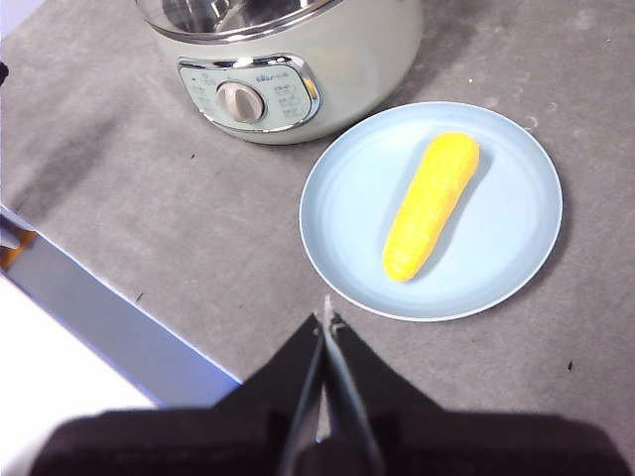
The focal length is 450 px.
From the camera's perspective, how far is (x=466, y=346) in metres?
0.312

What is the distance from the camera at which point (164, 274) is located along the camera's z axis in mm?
407

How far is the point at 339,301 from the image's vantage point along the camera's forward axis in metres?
0.351

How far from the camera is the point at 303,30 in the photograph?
324 millimetres

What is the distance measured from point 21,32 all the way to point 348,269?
0.692m

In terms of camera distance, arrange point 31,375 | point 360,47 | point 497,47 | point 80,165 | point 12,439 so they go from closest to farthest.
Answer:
point 360,47 → point 12,439 → point 31,375 → point 497,47 → point 80,165

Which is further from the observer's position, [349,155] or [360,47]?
[349,155]

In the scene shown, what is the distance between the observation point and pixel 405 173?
15.25 inches

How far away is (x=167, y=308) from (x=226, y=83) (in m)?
0.197

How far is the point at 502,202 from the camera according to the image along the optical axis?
35.3 cm

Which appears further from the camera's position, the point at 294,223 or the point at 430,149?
the point at 294,223

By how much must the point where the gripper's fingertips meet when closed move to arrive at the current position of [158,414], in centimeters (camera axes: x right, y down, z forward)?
(-2.1, -0.3, -7.7)

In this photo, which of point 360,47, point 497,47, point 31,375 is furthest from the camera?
point 497,47

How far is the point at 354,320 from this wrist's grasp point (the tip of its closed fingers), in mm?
212

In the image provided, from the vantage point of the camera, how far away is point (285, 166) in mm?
434

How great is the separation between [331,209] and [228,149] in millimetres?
148

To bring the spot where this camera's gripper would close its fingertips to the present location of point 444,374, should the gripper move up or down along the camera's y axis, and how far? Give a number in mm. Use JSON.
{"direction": "down", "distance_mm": 69}

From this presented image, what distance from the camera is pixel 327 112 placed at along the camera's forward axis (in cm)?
38.7

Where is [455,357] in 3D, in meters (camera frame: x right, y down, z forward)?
(0.090, 0.084, 0.311)

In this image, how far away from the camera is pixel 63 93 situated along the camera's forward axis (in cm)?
58.5

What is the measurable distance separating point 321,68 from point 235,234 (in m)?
0.163

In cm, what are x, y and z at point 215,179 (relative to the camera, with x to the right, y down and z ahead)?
(-10.9, -5.7, 44.7)

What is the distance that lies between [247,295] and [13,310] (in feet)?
0.839

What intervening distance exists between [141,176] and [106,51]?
24.9 centimetres

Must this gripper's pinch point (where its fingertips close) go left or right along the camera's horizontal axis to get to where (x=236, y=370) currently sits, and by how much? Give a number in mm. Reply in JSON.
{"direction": "left", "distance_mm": 68}

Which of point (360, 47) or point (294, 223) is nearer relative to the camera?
point (360, 47)

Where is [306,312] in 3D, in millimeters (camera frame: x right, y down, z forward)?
(-15, 61, 355)
